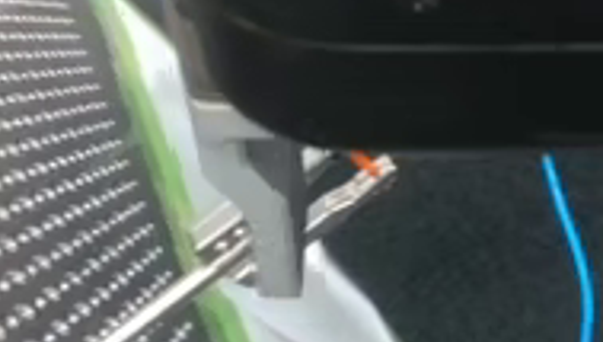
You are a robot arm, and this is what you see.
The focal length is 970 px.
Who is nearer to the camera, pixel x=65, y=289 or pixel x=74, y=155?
pixel x=65, y=289
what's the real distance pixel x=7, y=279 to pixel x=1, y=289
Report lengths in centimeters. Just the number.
0.9
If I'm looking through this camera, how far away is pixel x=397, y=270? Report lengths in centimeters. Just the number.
101.0
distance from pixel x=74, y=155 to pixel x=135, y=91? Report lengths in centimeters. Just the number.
19.1
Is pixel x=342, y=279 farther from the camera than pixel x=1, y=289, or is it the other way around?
pixel x=342, y=279
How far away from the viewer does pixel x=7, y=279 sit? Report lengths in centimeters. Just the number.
42.1
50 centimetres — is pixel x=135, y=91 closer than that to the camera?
No
